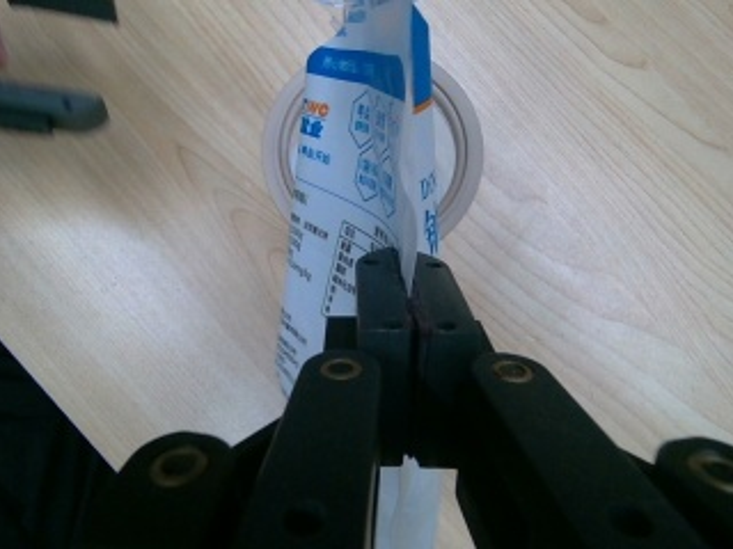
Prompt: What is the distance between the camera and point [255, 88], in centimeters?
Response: 27.0 cm

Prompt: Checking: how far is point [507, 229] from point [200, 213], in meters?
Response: 0.166 m

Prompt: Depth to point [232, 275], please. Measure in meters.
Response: 0.265 m

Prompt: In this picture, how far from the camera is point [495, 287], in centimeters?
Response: 27.1 cm

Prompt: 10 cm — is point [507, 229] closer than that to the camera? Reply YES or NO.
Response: NO

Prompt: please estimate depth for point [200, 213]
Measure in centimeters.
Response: 26.6 cm

